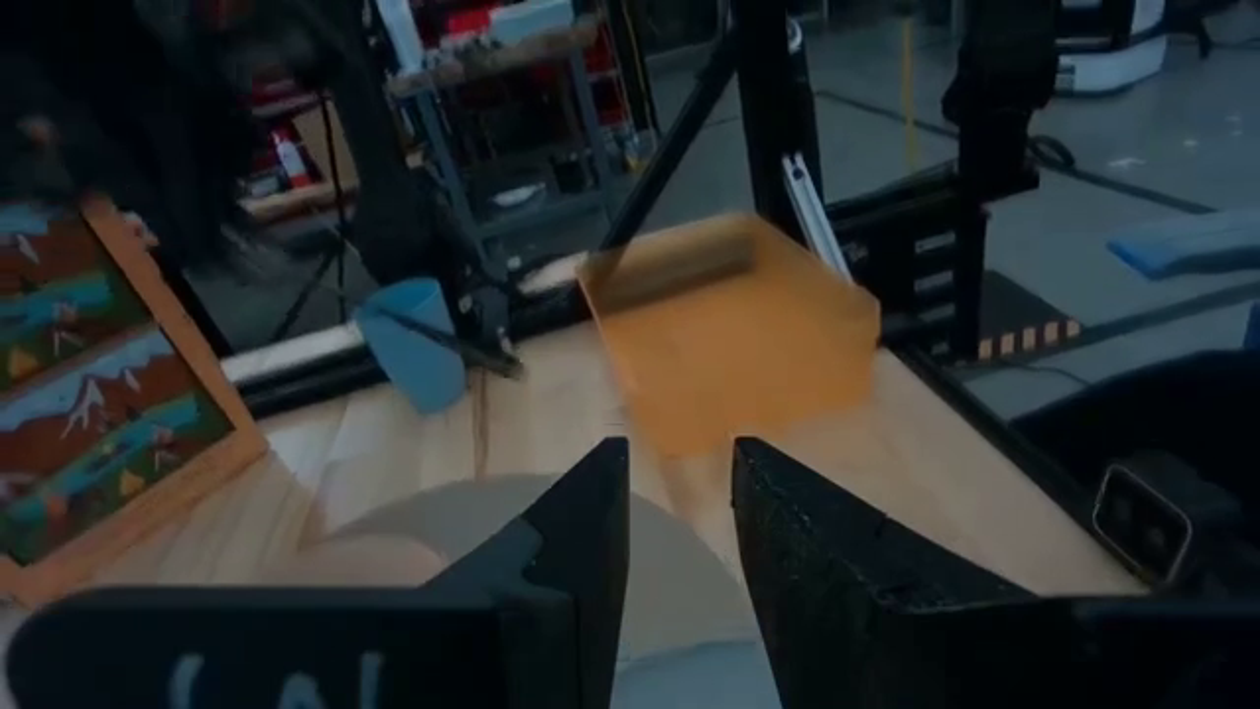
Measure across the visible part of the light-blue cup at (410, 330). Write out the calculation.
True span ≈ 12.1 cm
Edges: (388, 285), (448, 405)
Span in pixels = sqrt((448 - 388)^2 + (405 - 285)^2) = 134 px
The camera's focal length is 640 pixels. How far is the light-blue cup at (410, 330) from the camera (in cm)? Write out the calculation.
Distance = focal length * true span / span in pixels = 640 * 12.1 / 134 = 57.8 cm
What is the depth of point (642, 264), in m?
0.646
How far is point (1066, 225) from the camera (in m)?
2.388
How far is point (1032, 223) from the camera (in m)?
2.461
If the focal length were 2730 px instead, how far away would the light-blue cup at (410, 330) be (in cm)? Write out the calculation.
Distance = focal length * true span / span in pixels = 2730 * 12.1 / 134 = 246.5 cm
